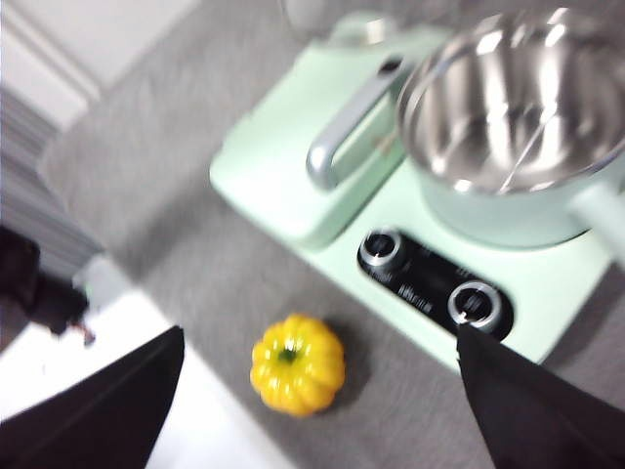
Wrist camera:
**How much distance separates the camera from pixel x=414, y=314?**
33.5 centimetres

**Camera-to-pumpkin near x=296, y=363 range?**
35.9 centimetres

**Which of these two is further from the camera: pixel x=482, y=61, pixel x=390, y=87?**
Pixel x=390, y=87

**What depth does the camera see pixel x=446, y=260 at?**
34.4 centimetres

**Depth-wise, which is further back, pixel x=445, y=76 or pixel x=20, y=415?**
Pixel x=445, y=76

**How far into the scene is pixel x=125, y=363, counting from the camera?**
9.8 centimetres

